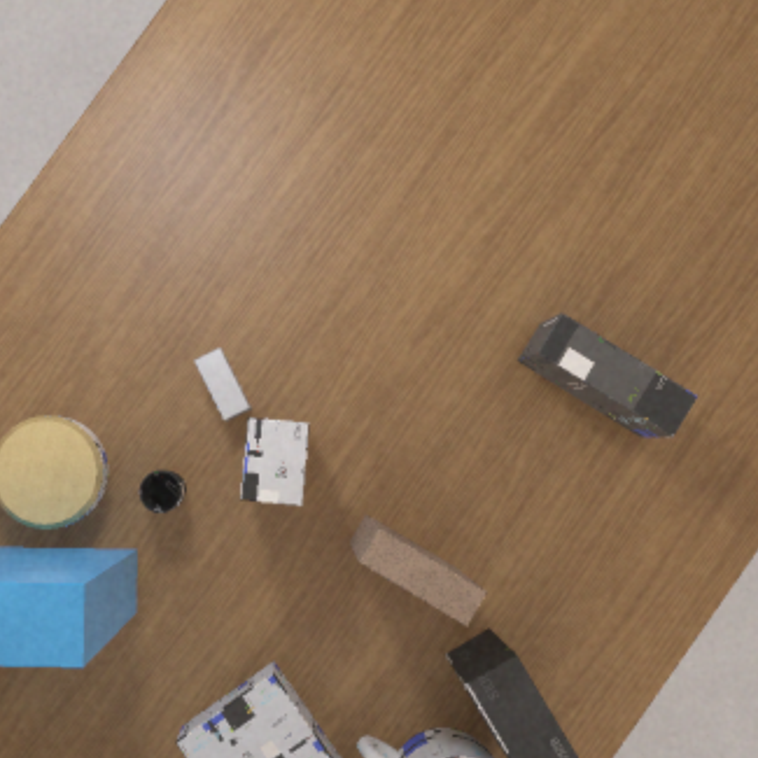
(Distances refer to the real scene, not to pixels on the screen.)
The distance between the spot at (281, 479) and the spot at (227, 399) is 4.2in.
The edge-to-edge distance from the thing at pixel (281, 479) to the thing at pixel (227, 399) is 0.3in.
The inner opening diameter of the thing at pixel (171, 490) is 1.1in.
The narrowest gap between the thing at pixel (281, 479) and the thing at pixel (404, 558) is 1.9in.
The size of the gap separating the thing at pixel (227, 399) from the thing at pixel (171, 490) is 2.1in.
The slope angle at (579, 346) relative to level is 0 deg.
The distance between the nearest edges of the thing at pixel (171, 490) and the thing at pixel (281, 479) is 1.8in.
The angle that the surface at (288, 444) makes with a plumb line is 90 deg.
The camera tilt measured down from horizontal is 85 deg.
